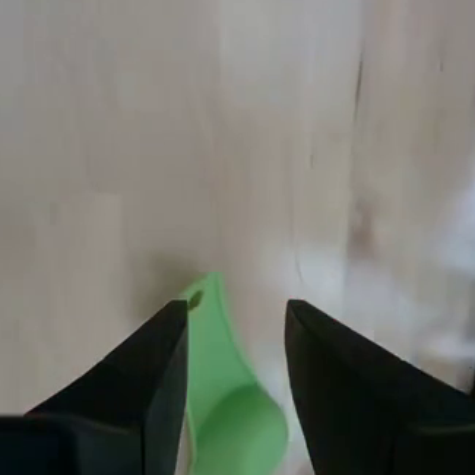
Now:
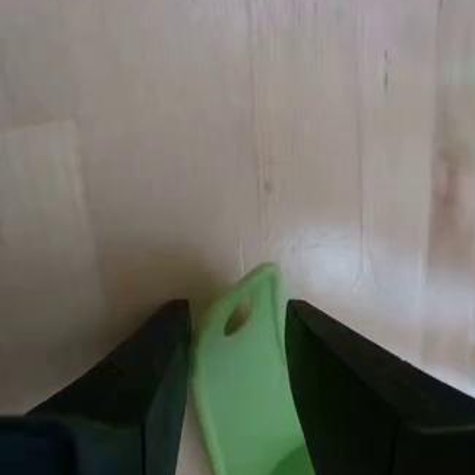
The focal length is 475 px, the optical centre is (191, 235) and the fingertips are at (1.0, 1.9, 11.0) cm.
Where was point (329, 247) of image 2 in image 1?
[265, 258]
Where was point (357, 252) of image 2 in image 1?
[287, 262]
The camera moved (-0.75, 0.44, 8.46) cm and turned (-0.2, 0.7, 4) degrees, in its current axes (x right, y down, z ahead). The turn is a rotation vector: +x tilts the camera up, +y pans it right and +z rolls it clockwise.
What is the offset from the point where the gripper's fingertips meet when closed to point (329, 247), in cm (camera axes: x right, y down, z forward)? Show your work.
Same point in image 1: (265, 258)
Lens distortion: small
Corrected for the turn = (265, 258) rotated by (0.2, -0.7, -4) degrees = (260, 251)
Shift in x = 260 − 329 = -69 px
Pixels from centre = 260 − 191 = 69 px
Depth = (focal length × move right − pixels from centre × move ahead) ÷ shift = (475 × (-0.75) − 69 × 8.46) ÷ (-69) = (-356.25 − 583.74) ÷ (-69) = -939.99 ÷ (-69) = 13.6 cm
Right of the camera = (x − centre x) × depth ÷ focal length = (329 − 191) × 13.6 ÷ 475 = 4.0 cm
Down from the camera = (y − centre y) × depth ÷ focal length = (247 − 235) × 13.6 ÷ 475 = 0.3 cm
Offset = (right, down, depth) − fingertips = (4.0, 0.3, 13.6) − (1.0, 1.9, 11.0) = (3.0, -1.6, 2.6) cm
Would closing now pinch that exact spot? no
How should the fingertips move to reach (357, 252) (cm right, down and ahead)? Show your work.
Same point in image 1: (287, 262)
Lens distortion: small
Corrected for the turn = (287, 262) rotated by (0.2, -0.7, -4) degrees = (283, 254)
Shift in x = 283 − 357 = -74 px
Pixels from centre = 283 − 191 = 92 px
Depth = (focal length × move right − pixels from centre × move ahead) ÷ shift = (475 × (-0.75) − 92 × 8.46) ÷ (-74) = (-356.25 − 778.32) ÷ (-74) = -1134.57 ÷ (-74) = 15.3 cm
Right of the camera = (x − centre x) × depth ÷ focal length = (357 − 191) × 15.3 ÷ 475 = 5.3 cm
Down from the camera = (y − centre y) × depth ÷ focal length = (252 − 235) × 15.3 ÷ 475 = 0.5 cm
Offset = (right, down, depth) − fingertips = (5.3, 0.5, 15.3) − (1.0, 1.9, 11.0) = (4.3, -1.4, 4.3) cm
Would closing now pinch that exact spot? no
